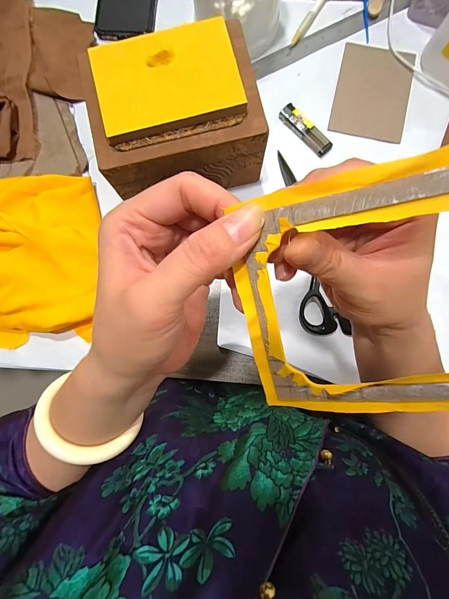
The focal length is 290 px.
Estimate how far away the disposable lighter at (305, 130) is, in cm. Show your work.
Edge pixels: (282, 108), (327, 152)
Physical size: about 8.4 cm
Size in the image = sqrt((327 - 282)^2 + (152 - 108)^2) = 63 px
Depth = focal length * physical size / size in the image = 290 * 8.4 / 63 = 38.7 cm
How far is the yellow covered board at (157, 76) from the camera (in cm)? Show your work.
Edge pixels: (97, 99), (237, 66)
Physical size: about 14.5 cm
Size in the image = sqrt((237 - 97)^2 + (99 - 66)^2) = 144 px
Depth = focal length * physical size / size in the image = 290 * 14.5 / 144 = 29.2 cm
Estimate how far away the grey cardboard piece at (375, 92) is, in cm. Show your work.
Edge pixels: (382, 48), (365, 138)
Physical size: about 12.4 cm
Size in the image = sqrt((382 - 365)^2 + (138 - 48)^2) = 92 px
Depth = focal length * physical size / size in the image = 290 * 12.4 / 92 = 39.1 cm
